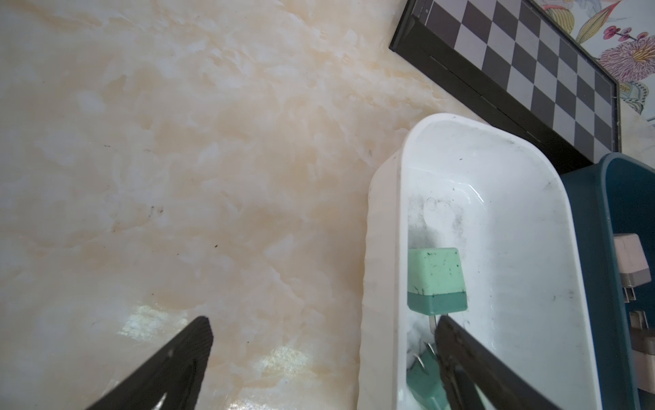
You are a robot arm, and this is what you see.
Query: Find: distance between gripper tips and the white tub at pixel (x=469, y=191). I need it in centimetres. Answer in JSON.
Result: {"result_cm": 21.2}
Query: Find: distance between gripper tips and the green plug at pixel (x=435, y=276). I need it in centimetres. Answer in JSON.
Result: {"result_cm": 10.2}
